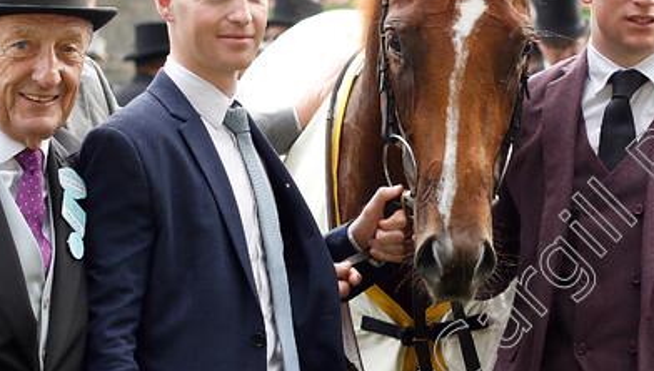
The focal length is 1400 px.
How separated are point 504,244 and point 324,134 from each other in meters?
0.83

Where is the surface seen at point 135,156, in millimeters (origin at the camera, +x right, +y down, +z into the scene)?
(-348, -53, 2605)

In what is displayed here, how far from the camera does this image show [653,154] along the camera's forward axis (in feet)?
9.16

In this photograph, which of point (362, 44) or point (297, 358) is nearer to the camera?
point (297, 358)

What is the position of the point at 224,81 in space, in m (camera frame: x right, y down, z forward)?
(-0.20, -0.21, 2.79)

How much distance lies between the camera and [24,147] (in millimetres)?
2627

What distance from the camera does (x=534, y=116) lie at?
301 cm

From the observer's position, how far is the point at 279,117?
13.6 feet

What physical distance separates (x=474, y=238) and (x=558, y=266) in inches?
10.5

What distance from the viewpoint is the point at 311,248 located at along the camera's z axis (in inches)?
111

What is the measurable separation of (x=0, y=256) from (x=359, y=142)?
3.83ft

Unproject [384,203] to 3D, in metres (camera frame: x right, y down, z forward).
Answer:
(0.13, 0.04, 3.08)

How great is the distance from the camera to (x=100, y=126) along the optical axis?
2.68m

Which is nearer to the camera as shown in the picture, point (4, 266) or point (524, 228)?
point (4, 266)

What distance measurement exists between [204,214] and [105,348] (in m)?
0.31

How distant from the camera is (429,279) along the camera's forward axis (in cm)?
271

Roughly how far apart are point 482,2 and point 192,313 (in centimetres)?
91

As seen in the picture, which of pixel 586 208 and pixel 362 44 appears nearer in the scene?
pixel 586 208

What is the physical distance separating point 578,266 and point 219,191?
752 millimetres

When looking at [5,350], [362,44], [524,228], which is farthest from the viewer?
[362,44]

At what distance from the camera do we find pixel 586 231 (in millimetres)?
2837

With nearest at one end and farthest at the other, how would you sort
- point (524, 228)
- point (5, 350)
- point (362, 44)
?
point (5, 350) < point (524, 228) < point (362, 44)

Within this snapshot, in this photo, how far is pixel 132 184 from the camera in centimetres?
259
